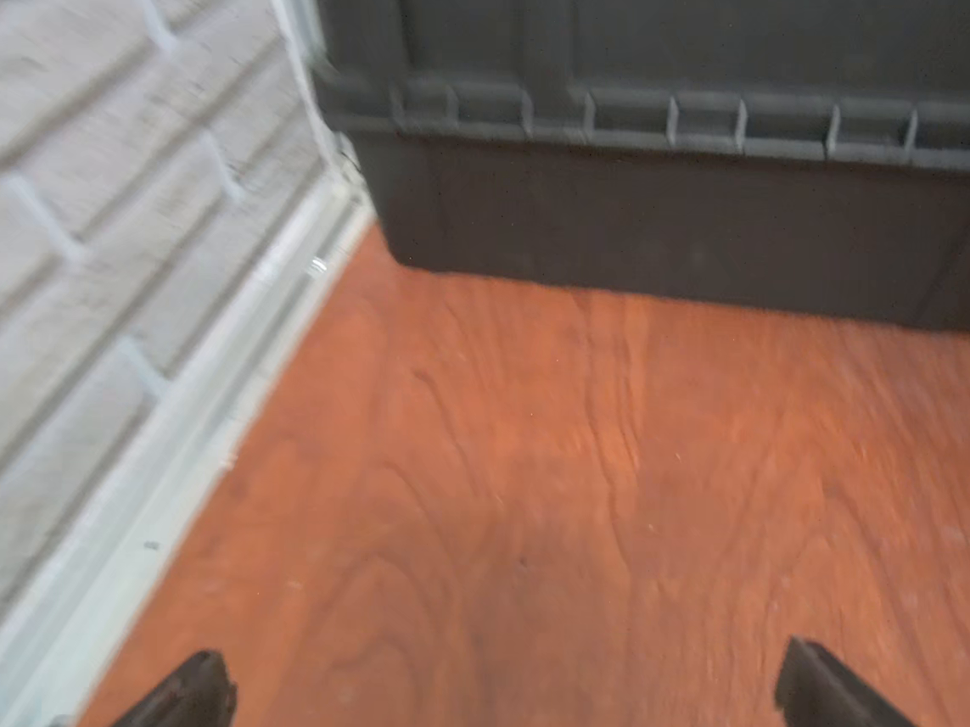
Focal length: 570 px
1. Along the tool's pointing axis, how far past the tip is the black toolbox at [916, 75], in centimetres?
~14.5 cm
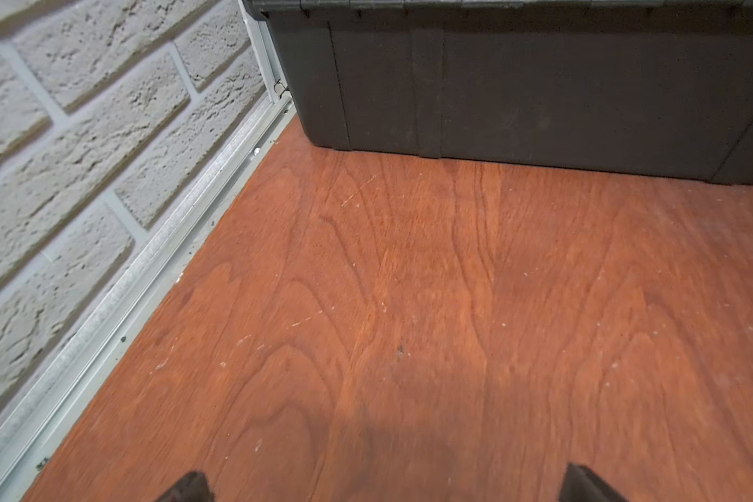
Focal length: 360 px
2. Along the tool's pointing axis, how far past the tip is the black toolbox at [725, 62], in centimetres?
~12.9 cm
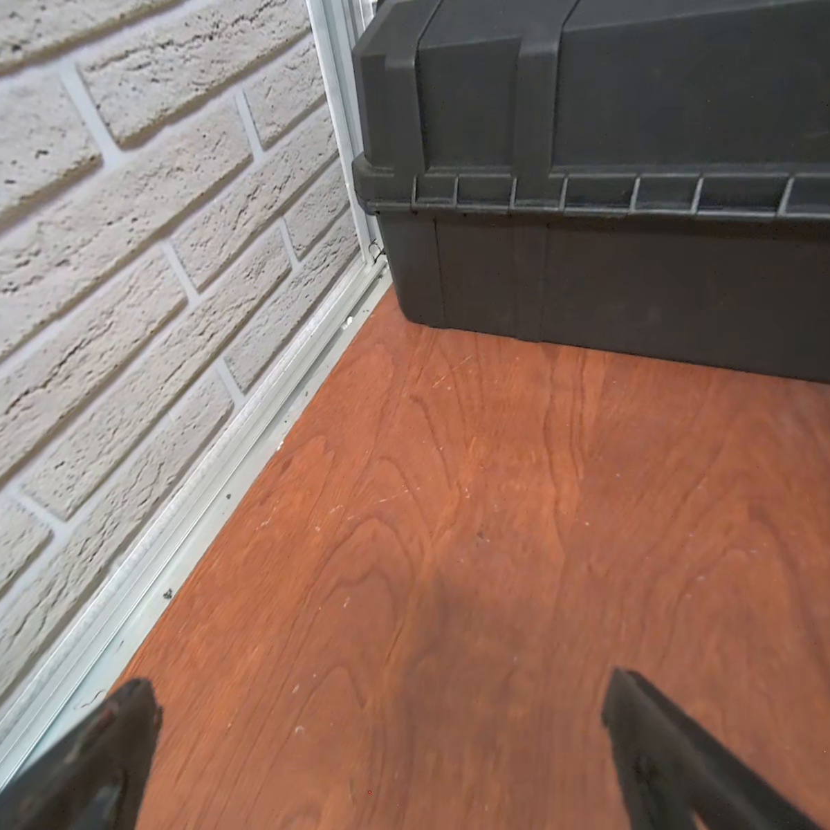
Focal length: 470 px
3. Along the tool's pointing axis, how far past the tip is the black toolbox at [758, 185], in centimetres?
~15.5 cm
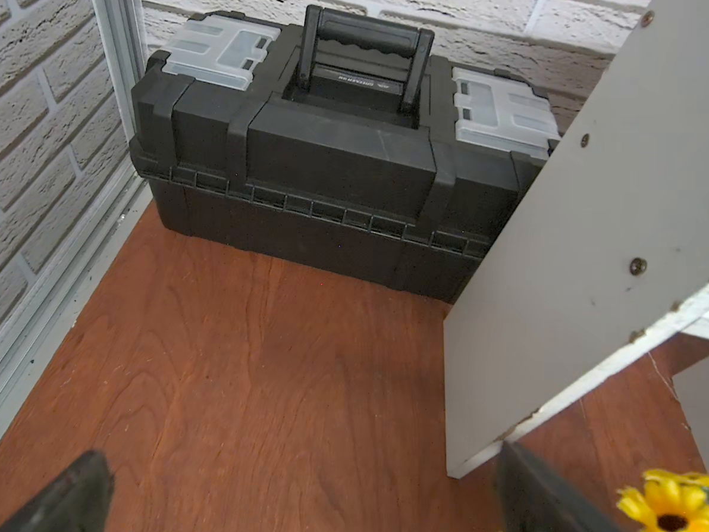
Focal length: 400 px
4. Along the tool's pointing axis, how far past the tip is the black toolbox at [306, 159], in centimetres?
~27.5 cm
